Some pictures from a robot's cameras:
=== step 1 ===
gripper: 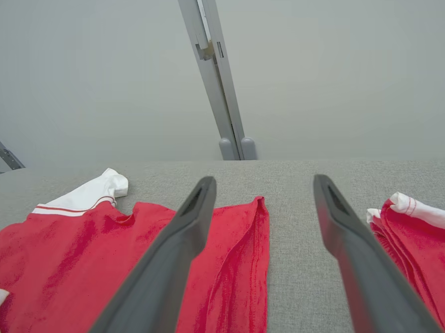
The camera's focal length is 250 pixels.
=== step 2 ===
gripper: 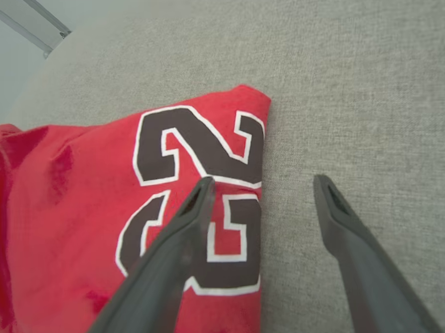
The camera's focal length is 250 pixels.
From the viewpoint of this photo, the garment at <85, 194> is 15.7 cm away.
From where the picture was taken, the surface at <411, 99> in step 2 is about 10.9 cm away.
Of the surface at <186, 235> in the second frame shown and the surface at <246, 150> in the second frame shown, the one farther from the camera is the surface at <246, 150> in the second frame shown.
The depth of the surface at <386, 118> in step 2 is 11.2 cm.
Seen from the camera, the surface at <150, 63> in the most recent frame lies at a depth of 25.2 cm.
